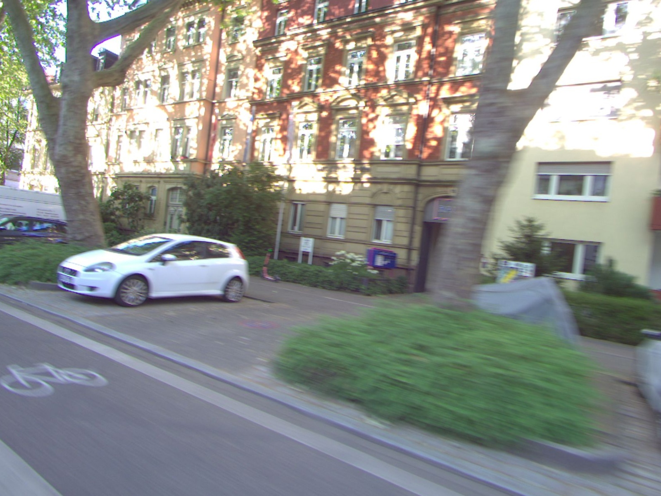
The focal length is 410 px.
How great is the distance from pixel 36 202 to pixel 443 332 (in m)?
18.3

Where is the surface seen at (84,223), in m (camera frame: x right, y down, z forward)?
(-6.29, -0.60, 10.87)

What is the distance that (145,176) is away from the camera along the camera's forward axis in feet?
90.3

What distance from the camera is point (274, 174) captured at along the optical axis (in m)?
18.1

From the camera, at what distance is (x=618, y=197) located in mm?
13362

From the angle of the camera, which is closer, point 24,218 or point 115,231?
point 24,218

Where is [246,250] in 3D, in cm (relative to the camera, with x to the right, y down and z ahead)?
(-383, 12, 1890)

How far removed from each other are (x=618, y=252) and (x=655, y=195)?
2005 mm

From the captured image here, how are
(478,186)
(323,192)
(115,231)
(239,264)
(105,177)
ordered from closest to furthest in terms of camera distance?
1. (478,186)
2. (239,264)
3. (323,192)
4. (115,231)
5. (105,177)

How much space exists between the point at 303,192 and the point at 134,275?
13.0 meters

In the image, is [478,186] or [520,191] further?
[520,191]

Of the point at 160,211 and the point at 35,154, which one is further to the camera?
the point at 35,154

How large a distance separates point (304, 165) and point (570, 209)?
1214 cm

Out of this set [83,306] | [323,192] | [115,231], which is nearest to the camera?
[83,306]

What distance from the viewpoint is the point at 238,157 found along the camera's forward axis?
23.9 m

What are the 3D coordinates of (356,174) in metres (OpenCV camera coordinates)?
(1.23, -3.26, 18.97)

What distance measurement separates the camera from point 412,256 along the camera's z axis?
17.5m

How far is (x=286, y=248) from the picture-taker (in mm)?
20976

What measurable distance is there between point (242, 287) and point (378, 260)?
20.8 feet

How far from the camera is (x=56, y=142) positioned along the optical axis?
34.4 feet

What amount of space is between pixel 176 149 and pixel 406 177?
16.0m

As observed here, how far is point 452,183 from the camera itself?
1647 cm

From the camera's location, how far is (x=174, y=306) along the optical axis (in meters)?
8.95
